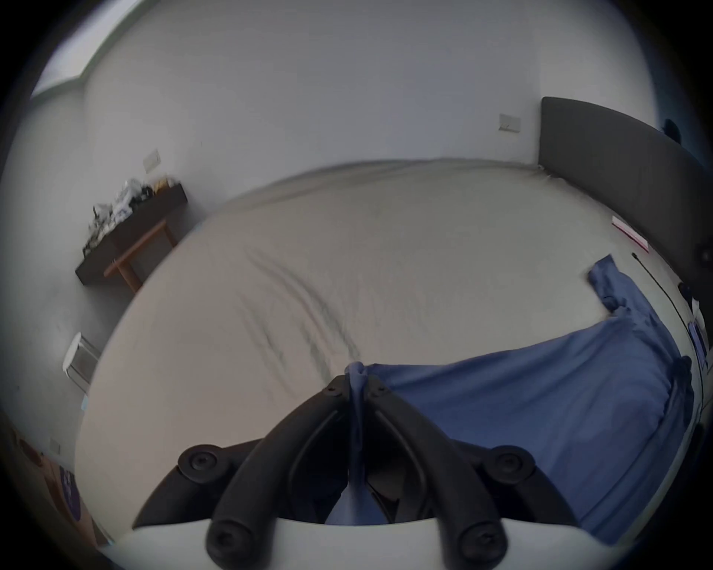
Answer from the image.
how much farther is the surface at 471,227 compared to the surface at 388,339
Tell me briefly. Around 6.3 in, I think.
how far away is the surface at 264,136 from the camera in this shot
Tell me briefly. Maybe 32.9 in.
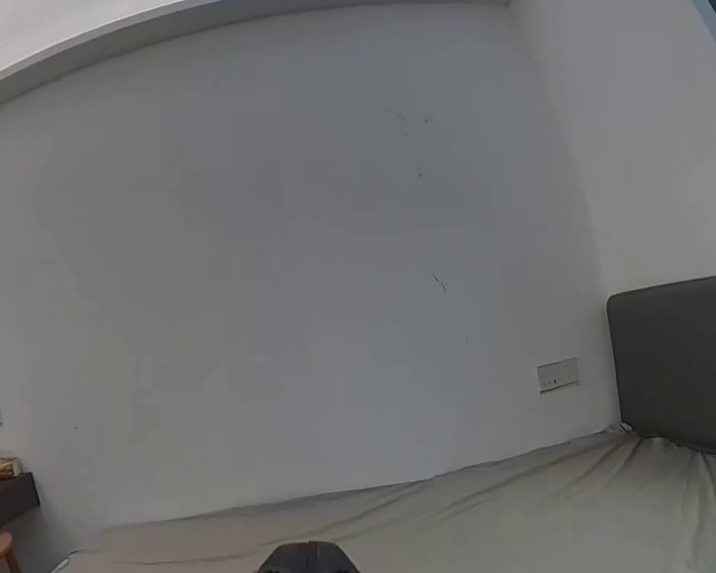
how far away is the surface at 95,503 from the camera in this shot
Tell me briefly. Maybe 48.4 in.
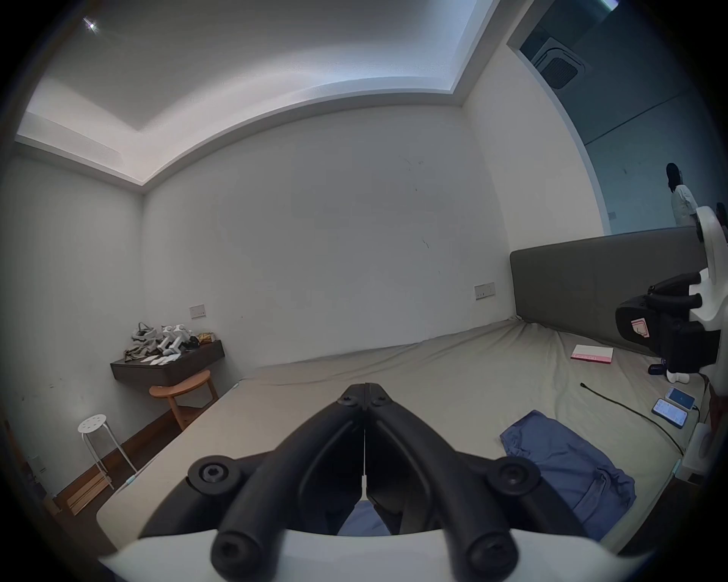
how far away is the surface at 332,332 from the camera in this shot
Tell me briefly. Maybe 55.3 in.
